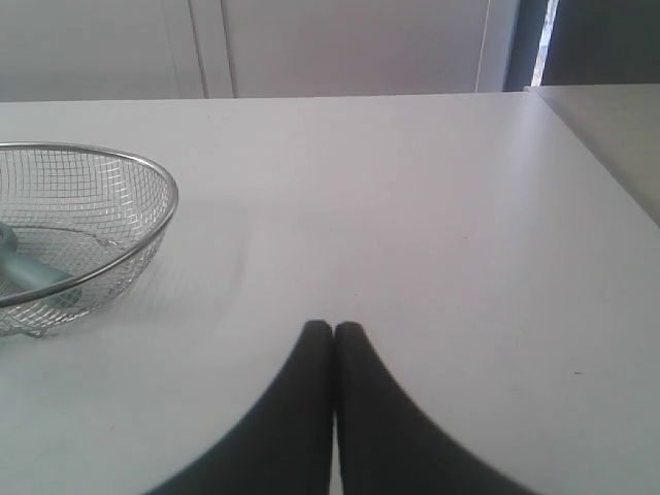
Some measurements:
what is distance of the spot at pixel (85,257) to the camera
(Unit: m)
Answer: It's roughly 0.421 m from the lens.
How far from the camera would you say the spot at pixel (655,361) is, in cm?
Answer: The spot at pixel (655,361) sits about 31.8 cm away.
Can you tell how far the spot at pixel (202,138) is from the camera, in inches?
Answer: Estimated at 24.1 in.
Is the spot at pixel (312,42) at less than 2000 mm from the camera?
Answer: yes
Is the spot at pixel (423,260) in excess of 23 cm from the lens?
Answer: yes
